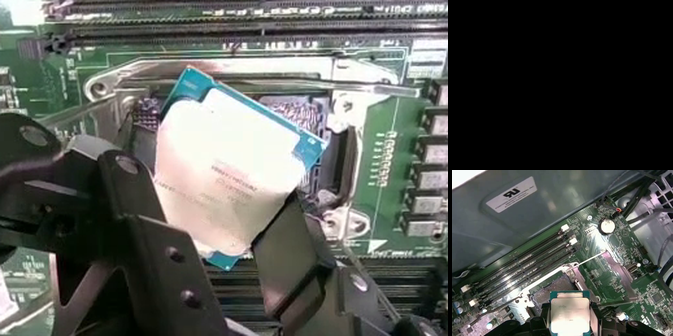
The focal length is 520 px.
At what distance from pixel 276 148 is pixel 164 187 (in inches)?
1.31

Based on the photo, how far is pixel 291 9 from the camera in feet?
0.534

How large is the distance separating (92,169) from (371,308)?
0.068 meters

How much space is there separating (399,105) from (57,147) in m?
0.121

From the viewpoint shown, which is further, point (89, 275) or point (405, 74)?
point (405, 74)

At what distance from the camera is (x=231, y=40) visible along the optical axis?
166 mm

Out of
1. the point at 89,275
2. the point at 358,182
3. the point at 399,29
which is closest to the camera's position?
the point at 89,275

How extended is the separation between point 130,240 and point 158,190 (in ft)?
0.207

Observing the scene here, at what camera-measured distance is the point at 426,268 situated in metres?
0.209

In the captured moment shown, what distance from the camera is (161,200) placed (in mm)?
149

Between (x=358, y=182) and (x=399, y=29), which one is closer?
(x=399, y=29)

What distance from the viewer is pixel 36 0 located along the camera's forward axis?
14.5 cm

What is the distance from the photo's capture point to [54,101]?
0.576 feet

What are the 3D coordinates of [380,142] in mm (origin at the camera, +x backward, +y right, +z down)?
(-187, 54, -9)

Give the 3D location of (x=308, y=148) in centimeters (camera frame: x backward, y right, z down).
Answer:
(-14.7, 2.3, -0.5)

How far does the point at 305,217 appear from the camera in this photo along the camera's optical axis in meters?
0.142

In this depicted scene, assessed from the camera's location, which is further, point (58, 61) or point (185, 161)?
point (58, 61)

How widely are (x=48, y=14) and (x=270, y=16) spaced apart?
6.7 centimetres

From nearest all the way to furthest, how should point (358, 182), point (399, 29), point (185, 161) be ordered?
point (185, 161), point (399, 29), point (358, 182)

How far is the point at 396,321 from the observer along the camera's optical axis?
0.386 feet

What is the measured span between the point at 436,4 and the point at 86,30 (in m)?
0.106

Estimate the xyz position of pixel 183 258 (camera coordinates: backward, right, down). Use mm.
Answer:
(-85, -7, 15)

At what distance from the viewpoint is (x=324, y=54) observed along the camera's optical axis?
17.2 centimetres
